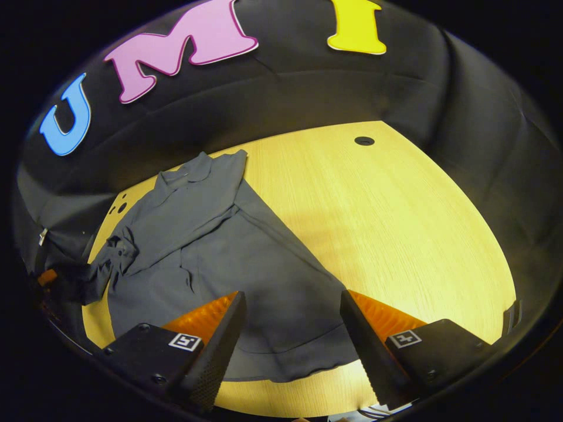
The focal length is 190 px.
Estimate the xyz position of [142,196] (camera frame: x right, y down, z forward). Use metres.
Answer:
(-0.493, -0.064, 0.535)

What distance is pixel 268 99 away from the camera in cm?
42.1

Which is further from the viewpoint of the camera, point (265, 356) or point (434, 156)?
point (434, 156)

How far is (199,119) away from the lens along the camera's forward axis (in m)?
0.430

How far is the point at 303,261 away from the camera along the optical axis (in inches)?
10.30

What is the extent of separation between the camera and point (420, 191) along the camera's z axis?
0.974 ft

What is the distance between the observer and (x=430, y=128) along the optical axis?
0.469 metres

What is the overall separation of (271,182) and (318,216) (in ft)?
0.497

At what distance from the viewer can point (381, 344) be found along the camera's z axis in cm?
5.9

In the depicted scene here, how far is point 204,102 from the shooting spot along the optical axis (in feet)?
1.254

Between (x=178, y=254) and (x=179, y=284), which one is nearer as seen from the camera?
(x=179, y=284)

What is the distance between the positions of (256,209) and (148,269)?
0.277 m

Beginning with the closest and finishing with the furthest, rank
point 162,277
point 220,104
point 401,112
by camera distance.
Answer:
1. point 162,277
2. point 220,104
3. point 401,112

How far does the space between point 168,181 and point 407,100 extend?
853 millimetres

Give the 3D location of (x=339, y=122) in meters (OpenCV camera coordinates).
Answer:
(0.187, -0.335, 0.538)

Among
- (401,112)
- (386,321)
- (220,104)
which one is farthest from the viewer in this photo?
(401,112)

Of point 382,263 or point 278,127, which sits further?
point 278,127

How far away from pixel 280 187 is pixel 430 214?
0.998 ft

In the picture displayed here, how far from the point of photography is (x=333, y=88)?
40.2 cm

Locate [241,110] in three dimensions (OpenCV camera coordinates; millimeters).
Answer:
(-112, -313, 441)

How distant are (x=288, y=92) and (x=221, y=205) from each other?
372 millimetres

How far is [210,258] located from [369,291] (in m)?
0.255

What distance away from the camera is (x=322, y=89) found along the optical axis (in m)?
0.408
